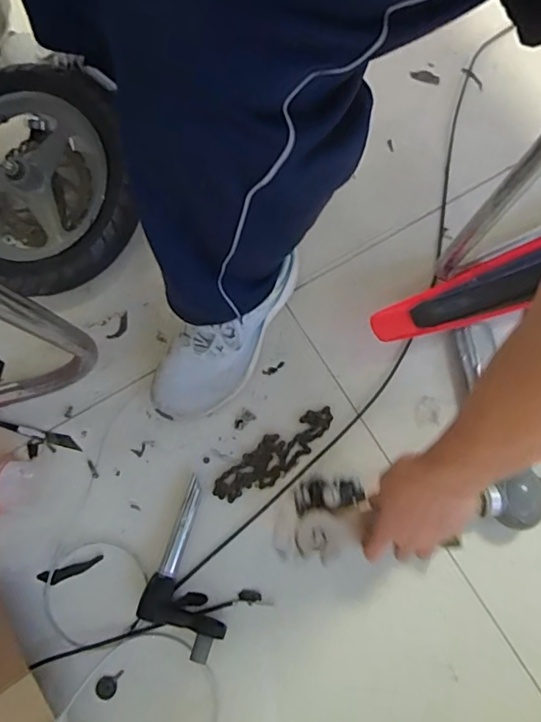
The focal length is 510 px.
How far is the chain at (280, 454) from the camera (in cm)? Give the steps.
Endpoints: (225, 500), (329, 406)
Physical span ≈ 17.8 cm
Span in pixels = √((329 − 225)² + (500 − 406)²) = 140 px
Depth = focal length × physical span ÷ span in pixels = 510 × 17.8 ÷ 140 = 64.8 cm
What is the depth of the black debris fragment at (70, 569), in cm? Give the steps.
Endpoints: (36, 579), (102, 559)
Physical span ≈ 8.3 cm
Span in pixels = √((102 − 36)² + (579 − 559)²) = 69 px
Depth = focal length × physical span ÷ span in pixels = 510 × 8.3 ÷ 69 = 61.3 cm
